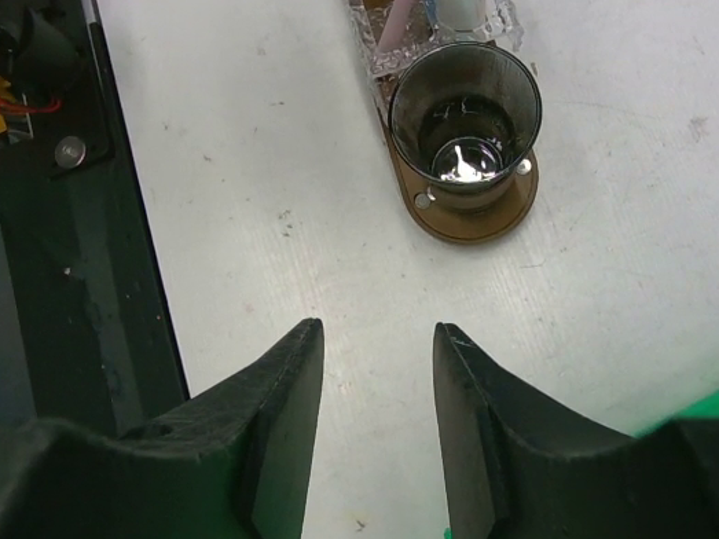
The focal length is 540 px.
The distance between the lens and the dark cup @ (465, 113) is 33.7 cm.
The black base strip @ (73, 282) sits 47.9 cm from the camera.
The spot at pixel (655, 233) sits 38.5 cm from the camera.
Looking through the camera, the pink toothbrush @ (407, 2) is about 33.3 cm away.
